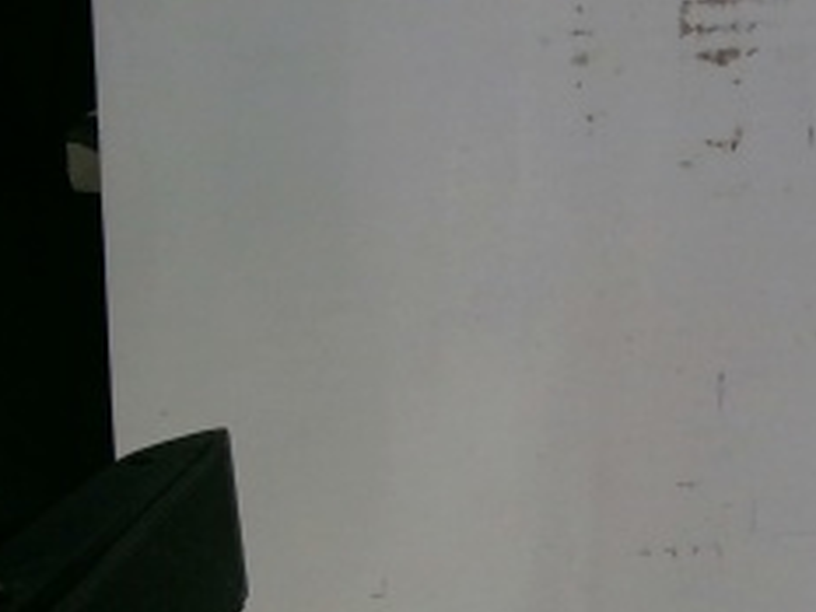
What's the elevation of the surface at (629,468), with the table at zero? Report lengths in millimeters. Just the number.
0

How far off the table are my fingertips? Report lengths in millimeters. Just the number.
189

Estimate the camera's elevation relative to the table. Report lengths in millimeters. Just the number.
300

